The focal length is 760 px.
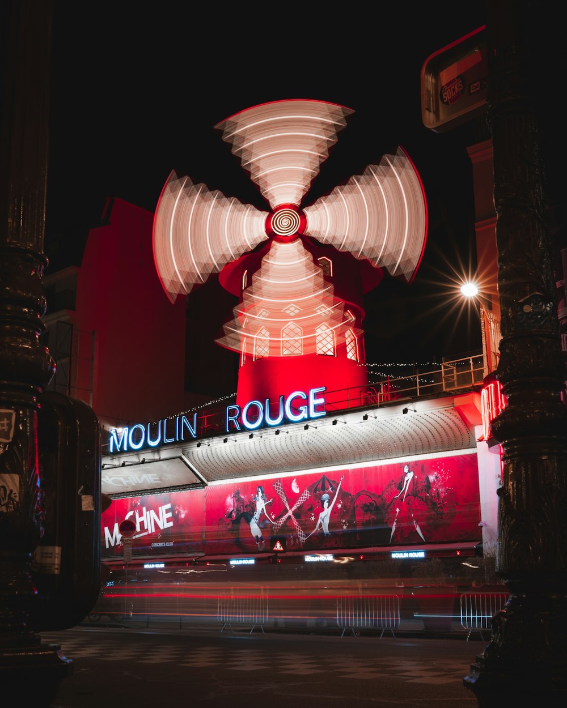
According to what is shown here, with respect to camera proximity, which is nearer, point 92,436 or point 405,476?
point 92,436

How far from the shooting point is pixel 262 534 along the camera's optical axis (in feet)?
70.1

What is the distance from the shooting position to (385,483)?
62.4ft

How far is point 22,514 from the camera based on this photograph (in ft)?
8.89

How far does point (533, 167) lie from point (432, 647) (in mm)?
8456

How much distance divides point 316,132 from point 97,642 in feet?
50.1

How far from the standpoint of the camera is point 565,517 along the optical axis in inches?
133

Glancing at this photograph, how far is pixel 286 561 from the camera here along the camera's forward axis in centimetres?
2028

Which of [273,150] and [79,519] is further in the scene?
[273,150]

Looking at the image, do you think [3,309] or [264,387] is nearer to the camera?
[3,309]

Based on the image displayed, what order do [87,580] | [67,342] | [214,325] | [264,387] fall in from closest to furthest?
1. [87,580]
2. [264,387]
3. [67,342]
4. [214,325]

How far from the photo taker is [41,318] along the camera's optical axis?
3.20 meters

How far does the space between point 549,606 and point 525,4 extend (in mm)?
3115

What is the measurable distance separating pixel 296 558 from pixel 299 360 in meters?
5.47

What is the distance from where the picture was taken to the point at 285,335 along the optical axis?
22281 millimetres

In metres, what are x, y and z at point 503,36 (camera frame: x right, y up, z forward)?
(1.18, 1.70, 4.08)

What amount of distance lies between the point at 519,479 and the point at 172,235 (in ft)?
66.7

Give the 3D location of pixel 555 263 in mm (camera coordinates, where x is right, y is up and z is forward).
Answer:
(5276, 1751, 14750)

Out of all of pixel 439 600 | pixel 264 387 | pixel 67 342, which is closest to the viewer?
pixel 439 600

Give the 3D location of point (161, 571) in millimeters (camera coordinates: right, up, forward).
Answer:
(-3084, -5528, 19312)

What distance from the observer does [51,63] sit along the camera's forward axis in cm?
342

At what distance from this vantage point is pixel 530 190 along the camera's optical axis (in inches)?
154

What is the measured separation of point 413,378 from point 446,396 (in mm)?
1269
